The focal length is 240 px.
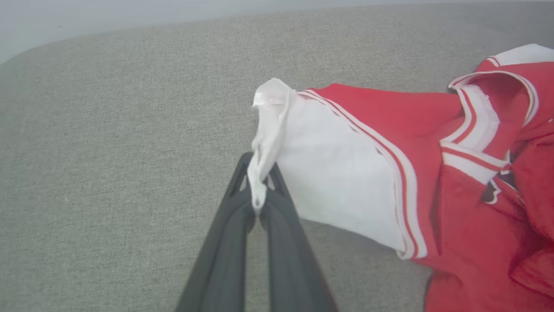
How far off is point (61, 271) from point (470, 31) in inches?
20.84

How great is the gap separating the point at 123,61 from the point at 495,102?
0.41m

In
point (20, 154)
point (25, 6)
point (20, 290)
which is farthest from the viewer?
point (25, 6)

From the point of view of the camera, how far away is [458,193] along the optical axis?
7.18 inches

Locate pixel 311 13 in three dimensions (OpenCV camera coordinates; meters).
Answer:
(0.052, -0.211, 0.342)

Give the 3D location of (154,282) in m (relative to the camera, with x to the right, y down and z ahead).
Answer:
(-0.087, 0.091, 0.169)

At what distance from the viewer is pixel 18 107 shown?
24.5cm

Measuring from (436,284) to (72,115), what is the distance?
0.36 metres

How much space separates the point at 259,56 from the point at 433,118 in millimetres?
196

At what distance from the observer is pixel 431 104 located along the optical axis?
0.23 metres

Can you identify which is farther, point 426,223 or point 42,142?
point 42,142

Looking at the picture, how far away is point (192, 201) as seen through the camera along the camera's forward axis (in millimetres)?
195

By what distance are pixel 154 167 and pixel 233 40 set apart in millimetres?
193

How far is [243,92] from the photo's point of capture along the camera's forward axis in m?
0.25

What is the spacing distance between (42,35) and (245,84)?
0.51 meters

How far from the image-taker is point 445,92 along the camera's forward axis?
25.8cm

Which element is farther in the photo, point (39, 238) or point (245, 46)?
point (245, 46)

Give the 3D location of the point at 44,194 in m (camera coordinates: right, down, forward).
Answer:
(-0.203, 0.035, 0.194)

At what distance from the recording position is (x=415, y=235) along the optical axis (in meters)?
0.17

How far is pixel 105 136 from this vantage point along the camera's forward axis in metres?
0.22

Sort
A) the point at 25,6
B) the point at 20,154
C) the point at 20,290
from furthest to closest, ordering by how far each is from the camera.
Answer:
1. the point at 25,6
2. the point at 20,154
3. the point at 20,290

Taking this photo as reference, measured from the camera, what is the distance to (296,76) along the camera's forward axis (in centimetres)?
26.4

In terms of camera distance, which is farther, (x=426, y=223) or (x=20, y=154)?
(x=20, y=154)
